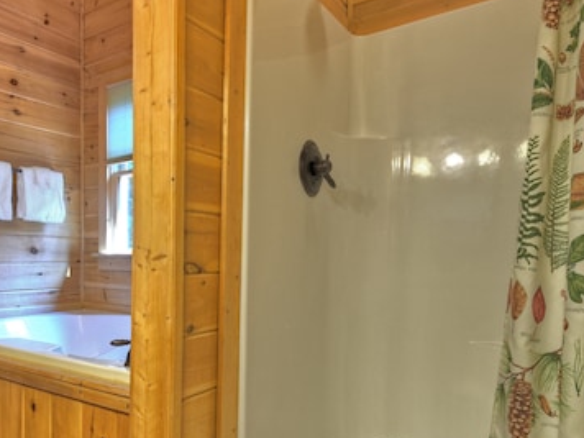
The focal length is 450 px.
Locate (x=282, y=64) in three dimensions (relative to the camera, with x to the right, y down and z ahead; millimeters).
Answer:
(-38, -525, 1573)

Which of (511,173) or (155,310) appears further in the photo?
(511,173)

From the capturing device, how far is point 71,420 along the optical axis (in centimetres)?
140

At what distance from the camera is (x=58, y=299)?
295 centimetres

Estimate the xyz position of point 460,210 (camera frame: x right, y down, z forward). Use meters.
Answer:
(0.68, -0.03, 1.89)

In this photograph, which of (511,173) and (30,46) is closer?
(511,173)

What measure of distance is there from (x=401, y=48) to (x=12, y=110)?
7.69 ft

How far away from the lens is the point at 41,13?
2.93m

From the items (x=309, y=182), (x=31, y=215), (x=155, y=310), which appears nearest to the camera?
(x=155, y=310)

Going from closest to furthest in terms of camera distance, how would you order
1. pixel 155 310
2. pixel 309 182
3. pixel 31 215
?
pixel 155 310 < pixel 309 182 < pixel 31 215

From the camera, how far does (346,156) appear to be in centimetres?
199

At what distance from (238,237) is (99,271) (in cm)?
214

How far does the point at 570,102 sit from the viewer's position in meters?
1.03

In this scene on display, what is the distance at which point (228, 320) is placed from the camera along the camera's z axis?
4.26ft

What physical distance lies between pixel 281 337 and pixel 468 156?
3.47 feet

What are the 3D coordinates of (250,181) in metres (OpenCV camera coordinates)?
(-0.13, -0.11, 1.38)

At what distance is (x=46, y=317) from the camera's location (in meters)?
2.66

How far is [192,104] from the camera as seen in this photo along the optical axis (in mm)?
1222

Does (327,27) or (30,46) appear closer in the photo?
(327,27)

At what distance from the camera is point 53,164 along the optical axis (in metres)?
2.96

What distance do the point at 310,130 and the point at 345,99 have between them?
37 centimetres

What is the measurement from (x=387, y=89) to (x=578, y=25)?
3.44 ft

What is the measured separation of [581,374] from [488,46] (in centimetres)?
138
